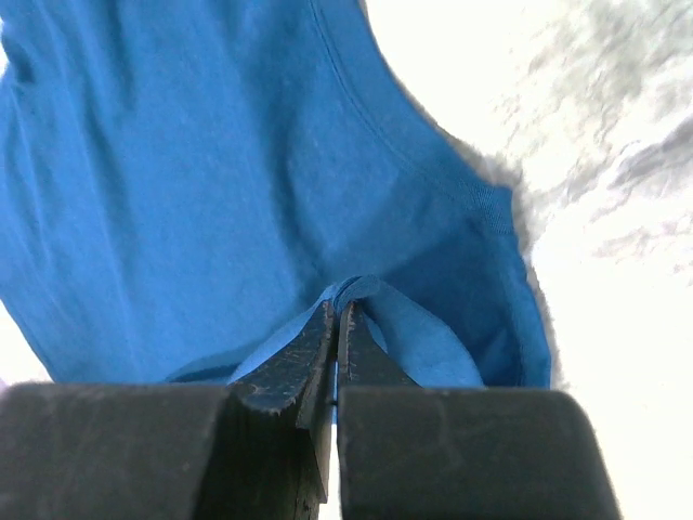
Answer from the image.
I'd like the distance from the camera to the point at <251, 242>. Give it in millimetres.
289 mm
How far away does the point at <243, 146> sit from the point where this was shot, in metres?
0.261 m
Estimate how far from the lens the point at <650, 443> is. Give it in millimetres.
208 mm
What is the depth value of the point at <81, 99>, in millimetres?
303 mm
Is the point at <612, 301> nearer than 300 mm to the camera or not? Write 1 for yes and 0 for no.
1
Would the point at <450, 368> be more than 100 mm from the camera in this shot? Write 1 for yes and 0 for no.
1
